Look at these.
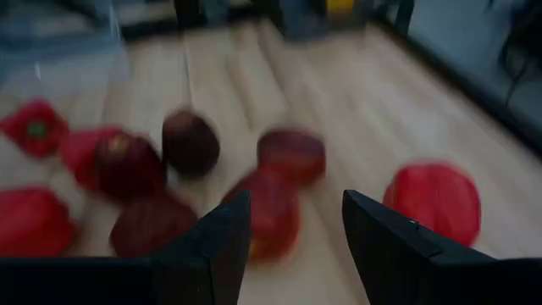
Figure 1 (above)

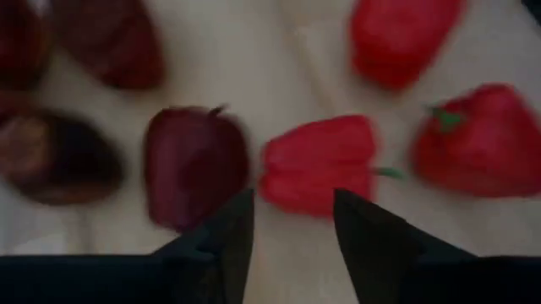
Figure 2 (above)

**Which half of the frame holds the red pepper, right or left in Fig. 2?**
right

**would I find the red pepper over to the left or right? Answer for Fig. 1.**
left

